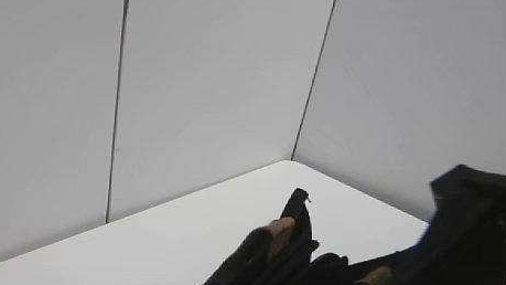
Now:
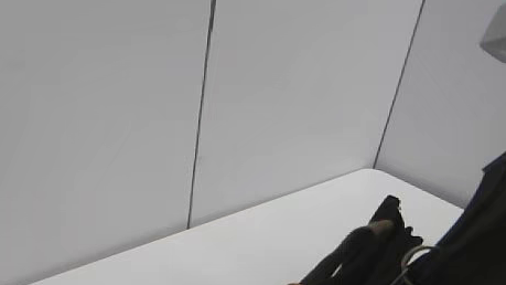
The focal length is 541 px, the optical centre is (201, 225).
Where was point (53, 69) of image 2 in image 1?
out of view
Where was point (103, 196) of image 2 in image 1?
[12, 189]
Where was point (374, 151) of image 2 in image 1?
[292, 143]
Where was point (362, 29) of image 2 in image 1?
[277, 21]
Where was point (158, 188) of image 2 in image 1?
[73, 181]
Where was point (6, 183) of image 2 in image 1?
out of view
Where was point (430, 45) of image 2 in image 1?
[342, 40]
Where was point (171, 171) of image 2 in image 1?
[86, 163]
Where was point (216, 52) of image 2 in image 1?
[131, 39]
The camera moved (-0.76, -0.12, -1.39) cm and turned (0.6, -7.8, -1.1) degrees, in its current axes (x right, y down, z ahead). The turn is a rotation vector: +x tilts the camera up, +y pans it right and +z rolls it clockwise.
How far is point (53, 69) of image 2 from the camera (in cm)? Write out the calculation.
In image 1: out of view, so can't triangulate
Estimated depth ≈ 47.3 cm
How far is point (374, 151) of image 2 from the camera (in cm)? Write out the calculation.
In image 1: (292, 143)
Lens distortion: small
Corrected for the turn = (292, 143) rotated by (-0.6, 7.8, 1.1) degrees = (371, 149)
Disparity in x = 371 - 374 = -3 px, too small to triangulate
Estimated depth ≈ 86.8 cm
